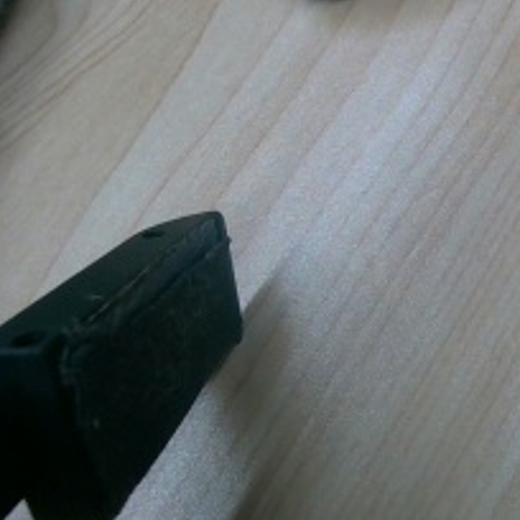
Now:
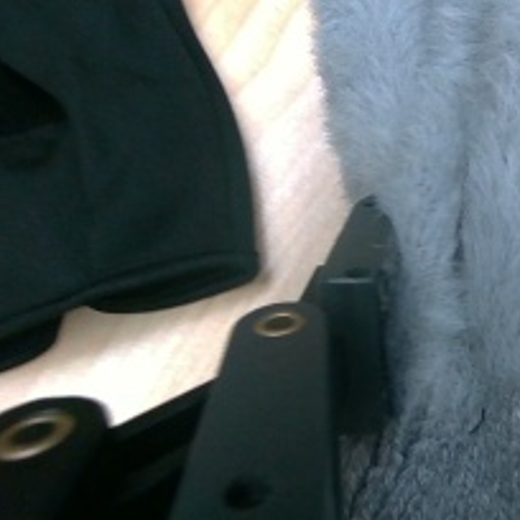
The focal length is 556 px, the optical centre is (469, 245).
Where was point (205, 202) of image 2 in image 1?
out of view
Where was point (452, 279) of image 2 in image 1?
out of view
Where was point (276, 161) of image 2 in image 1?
out of view
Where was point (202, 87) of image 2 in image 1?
out of view
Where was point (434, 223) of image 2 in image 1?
out of view
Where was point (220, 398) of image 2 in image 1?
on the gripper
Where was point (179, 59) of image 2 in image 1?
out of view
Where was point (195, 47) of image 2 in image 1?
out of view
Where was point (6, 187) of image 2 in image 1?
out of view
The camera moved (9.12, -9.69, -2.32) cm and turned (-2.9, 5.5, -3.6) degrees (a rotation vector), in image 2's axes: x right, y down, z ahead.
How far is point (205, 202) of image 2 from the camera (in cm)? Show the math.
In image 1: out of view, so can't triangulate
Estimated depth ≈ 15.1 cm
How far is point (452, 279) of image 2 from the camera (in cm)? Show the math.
In image 1: out of view, so can't triangulate
Estimated depth ≈ 9.2 cm
